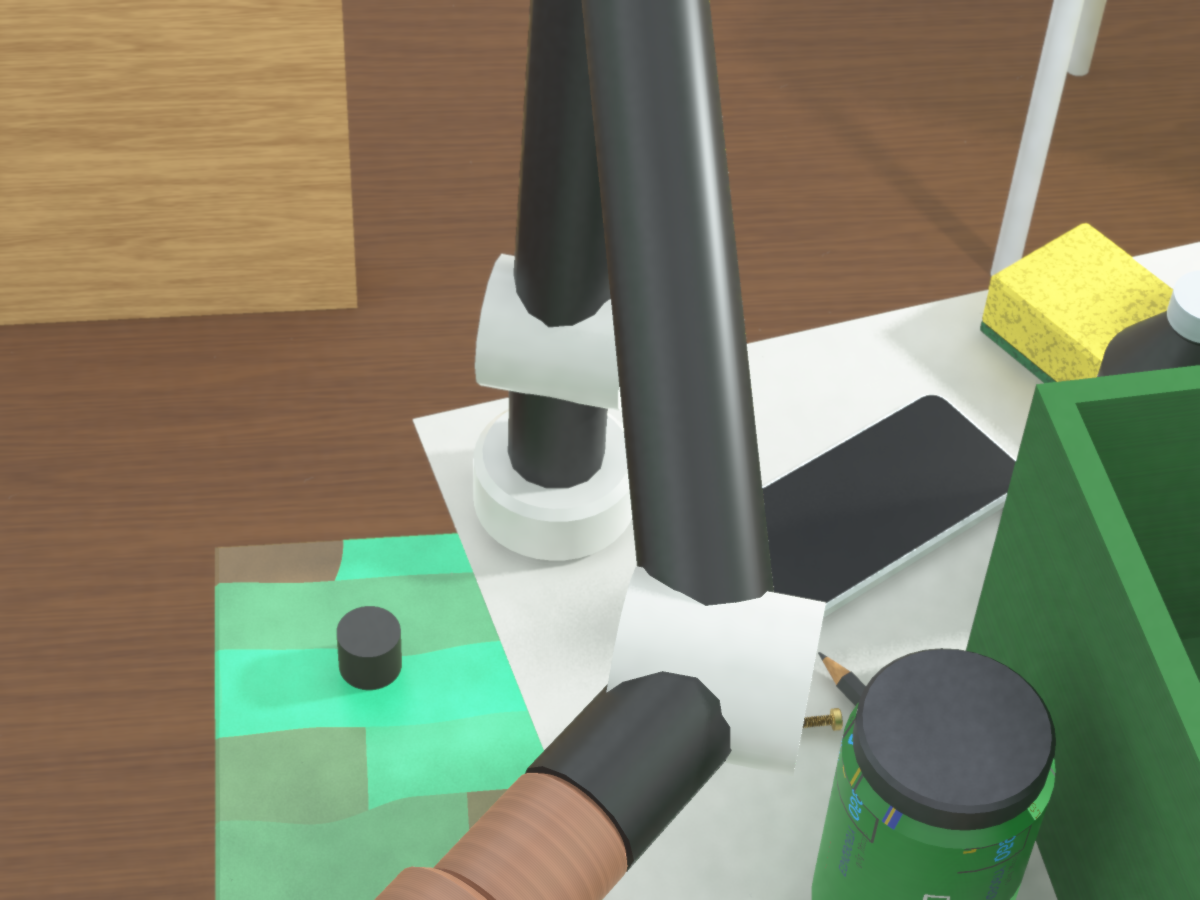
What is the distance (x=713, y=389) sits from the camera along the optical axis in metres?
0.733

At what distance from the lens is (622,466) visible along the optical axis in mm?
1032

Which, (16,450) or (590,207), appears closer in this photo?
(590,207)

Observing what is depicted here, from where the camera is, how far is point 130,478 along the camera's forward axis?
7.423ft

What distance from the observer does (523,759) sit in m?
0.968

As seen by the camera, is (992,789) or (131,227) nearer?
(992,789)

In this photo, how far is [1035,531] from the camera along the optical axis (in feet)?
2.982

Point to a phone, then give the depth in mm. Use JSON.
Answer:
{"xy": [881, 501], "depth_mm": 1060}

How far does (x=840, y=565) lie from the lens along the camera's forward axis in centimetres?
103.4

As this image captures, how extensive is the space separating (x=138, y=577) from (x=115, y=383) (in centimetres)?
25.5

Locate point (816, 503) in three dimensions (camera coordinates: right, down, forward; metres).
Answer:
(0.099, 0.024, 1.058)

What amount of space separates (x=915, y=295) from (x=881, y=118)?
0.291 metres

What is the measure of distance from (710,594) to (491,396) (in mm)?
1645

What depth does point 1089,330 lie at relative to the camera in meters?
1.098

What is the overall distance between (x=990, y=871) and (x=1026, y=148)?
1.617 meters

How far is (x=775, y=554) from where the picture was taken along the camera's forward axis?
1.037m

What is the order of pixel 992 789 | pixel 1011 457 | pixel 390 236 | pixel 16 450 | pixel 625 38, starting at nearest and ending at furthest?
pixel 625 38 → pixel 992 789 → pixel 1011 457 → pixel 16 450 → pixel 390 236

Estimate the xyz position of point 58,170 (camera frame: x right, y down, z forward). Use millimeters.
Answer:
(-524, -271, 2243)
